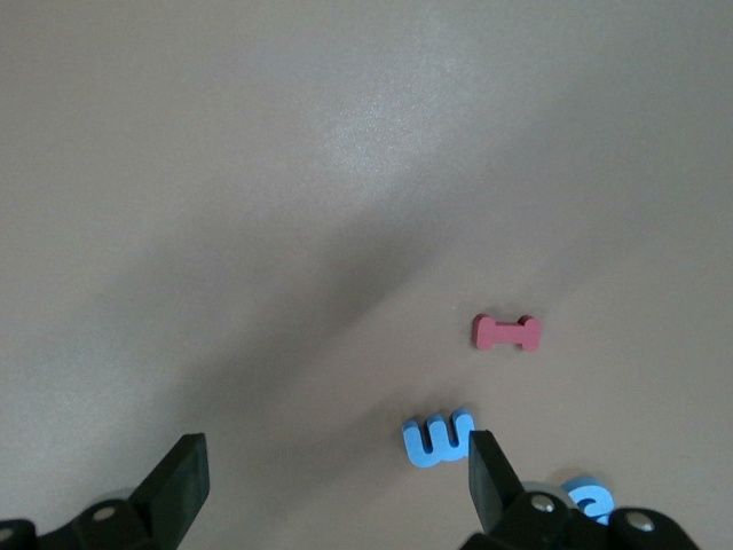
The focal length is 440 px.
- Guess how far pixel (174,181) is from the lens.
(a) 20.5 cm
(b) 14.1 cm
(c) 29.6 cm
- a
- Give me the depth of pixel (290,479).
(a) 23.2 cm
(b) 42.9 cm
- a
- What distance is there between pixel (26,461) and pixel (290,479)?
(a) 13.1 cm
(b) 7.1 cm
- a
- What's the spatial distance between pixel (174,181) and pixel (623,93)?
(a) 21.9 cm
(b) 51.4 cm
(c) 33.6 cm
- a
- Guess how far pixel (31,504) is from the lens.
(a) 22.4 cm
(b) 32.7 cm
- a
